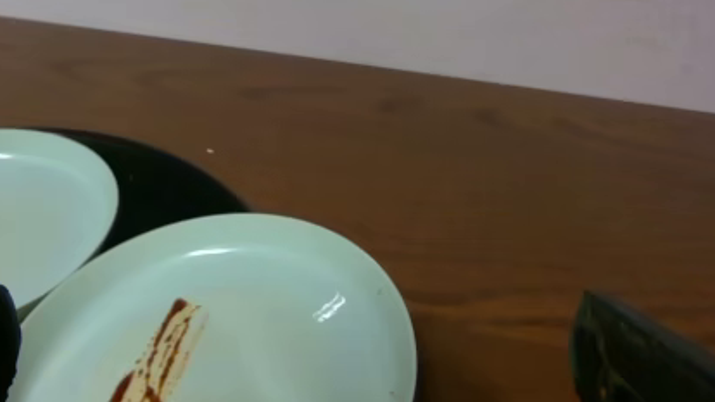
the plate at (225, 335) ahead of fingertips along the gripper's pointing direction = 13.4 centimetres
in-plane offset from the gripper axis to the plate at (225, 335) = 3.1 centimetres left / 13.1 centimetres down
